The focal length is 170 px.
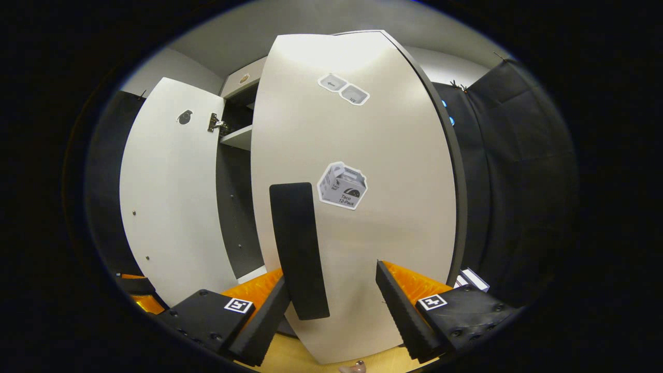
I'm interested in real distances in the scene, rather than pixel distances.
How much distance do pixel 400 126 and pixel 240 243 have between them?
1.529 ft

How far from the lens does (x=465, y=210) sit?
0.552 feet

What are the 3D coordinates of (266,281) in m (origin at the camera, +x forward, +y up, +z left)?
(0.104, -0.081, 0.052)

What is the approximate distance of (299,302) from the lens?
10.8cm

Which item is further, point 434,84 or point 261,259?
point 434,84

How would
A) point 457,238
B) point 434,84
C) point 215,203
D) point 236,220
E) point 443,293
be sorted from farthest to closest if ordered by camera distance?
point 434,84 > point 236,220 > point 215,203 > point 457,238 > point 443,293

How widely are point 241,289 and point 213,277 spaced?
0.303 m

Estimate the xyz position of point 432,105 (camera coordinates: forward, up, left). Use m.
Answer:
(0.169, 0.135, -0.140)

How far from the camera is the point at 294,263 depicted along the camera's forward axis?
0.111 meters

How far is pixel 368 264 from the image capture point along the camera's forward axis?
0.502ft

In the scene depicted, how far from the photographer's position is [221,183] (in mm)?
350

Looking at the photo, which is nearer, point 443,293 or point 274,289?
point 443,293

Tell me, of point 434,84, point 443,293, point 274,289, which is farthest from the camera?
point 434,84

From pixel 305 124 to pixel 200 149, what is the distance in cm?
29.6

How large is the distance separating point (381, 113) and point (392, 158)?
0.211 feet

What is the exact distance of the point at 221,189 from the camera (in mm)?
348

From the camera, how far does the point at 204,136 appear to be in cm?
28.0

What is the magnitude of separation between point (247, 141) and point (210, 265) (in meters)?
0.369

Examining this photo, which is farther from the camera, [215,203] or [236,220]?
[236,220]

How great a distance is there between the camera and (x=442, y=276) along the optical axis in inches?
6.32

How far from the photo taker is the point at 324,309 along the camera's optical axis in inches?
4.31

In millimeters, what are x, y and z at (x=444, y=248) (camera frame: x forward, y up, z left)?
(164, -84, -143)

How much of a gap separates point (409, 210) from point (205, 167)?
405 millimetres
